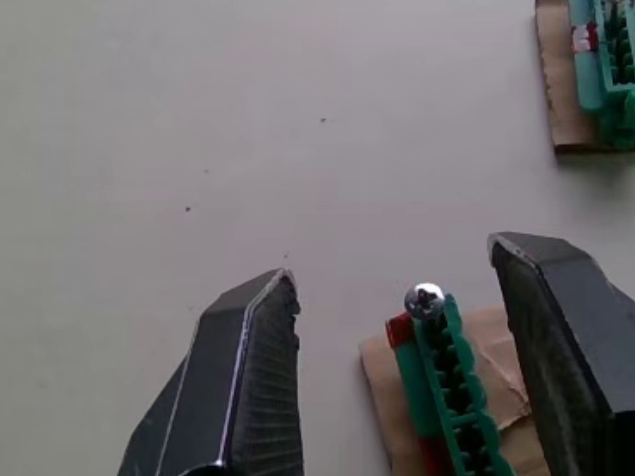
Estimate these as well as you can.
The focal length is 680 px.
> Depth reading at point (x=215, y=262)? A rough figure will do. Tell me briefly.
Roughly 15 cm from the viewpoint.
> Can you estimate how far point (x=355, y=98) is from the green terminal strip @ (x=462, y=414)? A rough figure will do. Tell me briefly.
Close to 8 cm.
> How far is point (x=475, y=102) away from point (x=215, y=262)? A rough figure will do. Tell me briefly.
7 cm or so.
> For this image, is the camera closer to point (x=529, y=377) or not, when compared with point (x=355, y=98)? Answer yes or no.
yes
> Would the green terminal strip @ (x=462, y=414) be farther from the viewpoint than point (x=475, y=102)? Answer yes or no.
no
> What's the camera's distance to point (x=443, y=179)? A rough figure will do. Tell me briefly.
15 cm or so.
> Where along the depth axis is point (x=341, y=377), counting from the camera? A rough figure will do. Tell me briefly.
Somewhere near 13 cm.
